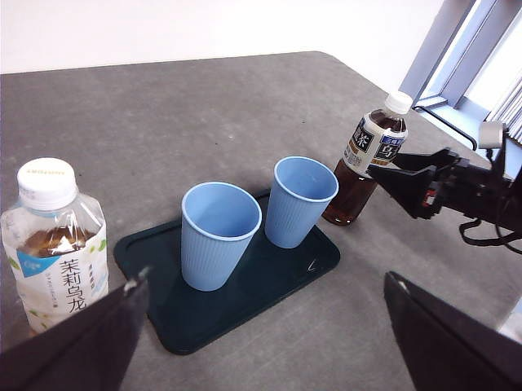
Query: Which of the gripper's sides, left or right, faces away from the bottle at <53, 230> from the wrist camera's view?
Result: right
Query: If the white cap at <47, 187> were slid right in the camera's view with the gripper held still, would the two get closer?
Result: yes
Query: If the blue cup at <222, 215> and the bottle at <53, 230> traded places, would the blue cup at <222, 215> end up to the right or left of the bottle at <53, 230>?
Result: left
Query: Viewed from the camera, which direction does the blue cup at <222, 215> move if it trades places with the white cap at <47, 187>: left or right?
Result: left
Query: Rebuilding this photo as paper cutout layers, should the white cap at <47, 187> be placed behind the blue cup at <222, 215>?
Result: no
Query: A robot reported the blue cup at <222, 215> as the more distant object compared with the bottle at <53, 230>. Was that report accurate?
Result: yes
